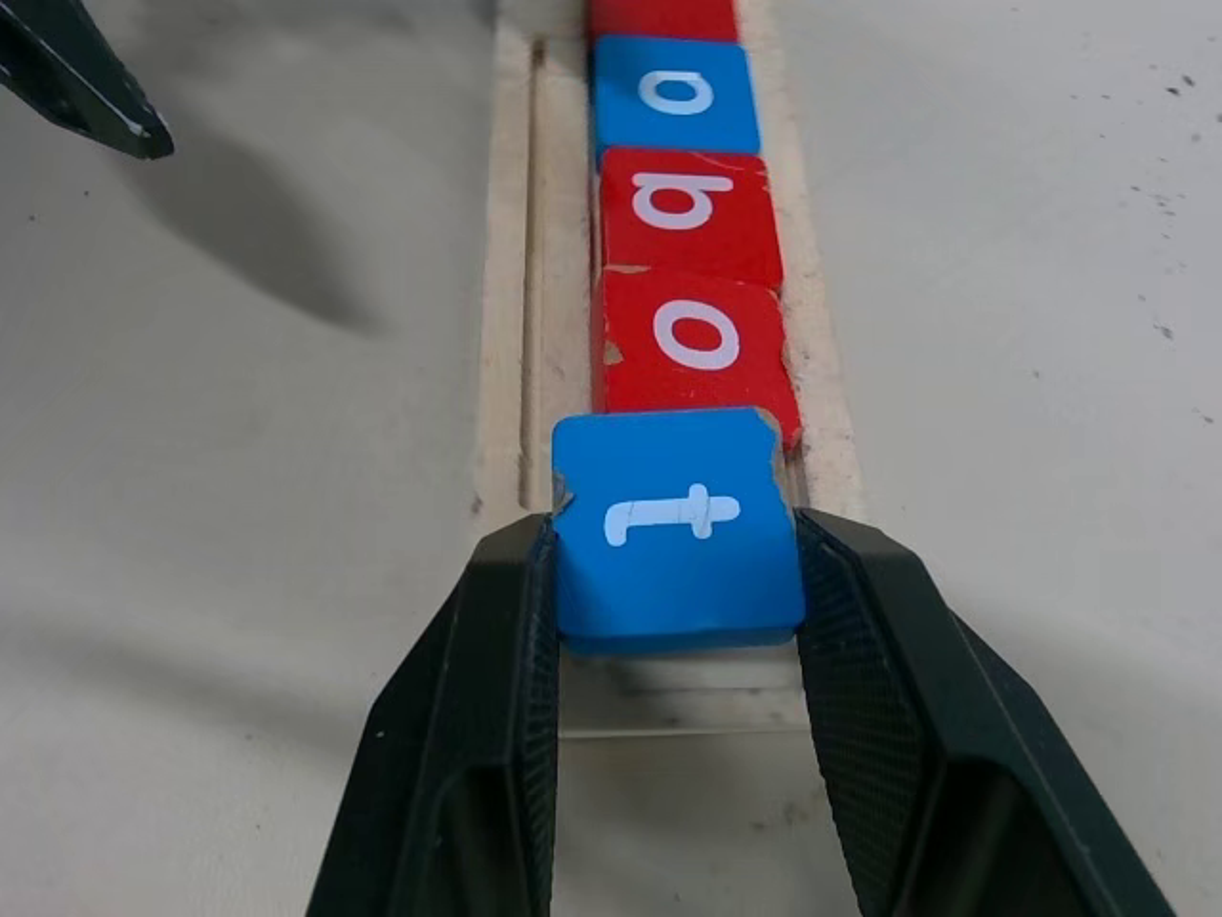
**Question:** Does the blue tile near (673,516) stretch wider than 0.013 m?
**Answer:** Yes.

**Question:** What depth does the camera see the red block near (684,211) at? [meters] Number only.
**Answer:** 0.125

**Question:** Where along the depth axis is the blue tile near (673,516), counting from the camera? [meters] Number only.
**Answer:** 0.092

